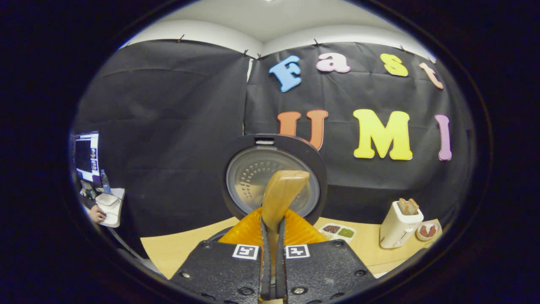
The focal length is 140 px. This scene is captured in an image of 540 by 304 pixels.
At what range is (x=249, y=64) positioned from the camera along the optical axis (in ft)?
3.024

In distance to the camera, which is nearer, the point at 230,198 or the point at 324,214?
the point at 230,198

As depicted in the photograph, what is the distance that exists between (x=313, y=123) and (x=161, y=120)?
2.904 feet

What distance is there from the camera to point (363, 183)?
55.8 cm

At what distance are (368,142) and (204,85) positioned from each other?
41.65 inches

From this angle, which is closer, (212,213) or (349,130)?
(349,130)

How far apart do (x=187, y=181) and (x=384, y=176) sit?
1089mm

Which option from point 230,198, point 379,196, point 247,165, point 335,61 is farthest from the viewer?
point 335,61

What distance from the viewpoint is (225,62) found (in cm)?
78.1

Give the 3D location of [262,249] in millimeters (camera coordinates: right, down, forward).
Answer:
(-5, 65, 63)

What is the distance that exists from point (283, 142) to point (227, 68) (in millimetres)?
1022

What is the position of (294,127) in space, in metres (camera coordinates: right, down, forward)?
(0.135, -0.180, 0.770)

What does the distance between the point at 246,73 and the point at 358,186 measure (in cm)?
118.6

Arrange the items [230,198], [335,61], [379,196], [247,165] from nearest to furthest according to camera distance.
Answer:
[247,165] < [230,198] < [379,196] < [335,61]

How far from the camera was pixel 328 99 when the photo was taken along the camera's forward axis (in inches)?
26.34

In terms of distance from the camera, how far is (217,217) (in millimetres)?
779

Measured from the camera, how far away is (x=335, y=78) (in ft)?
2.081

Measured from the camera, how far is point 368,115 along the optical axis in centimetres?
56.2

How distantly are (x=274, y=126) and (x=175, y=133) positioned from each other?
2.004 feet

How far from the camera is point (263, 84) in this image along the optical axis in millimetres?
873

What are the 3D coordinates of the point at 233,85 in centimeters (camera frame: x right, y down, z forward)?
(-27.5, -56.7, 84.6)

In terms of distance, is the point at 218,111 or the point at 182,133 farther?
the point at 218,111

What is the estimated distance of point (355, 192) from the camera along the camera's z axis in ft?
1.879
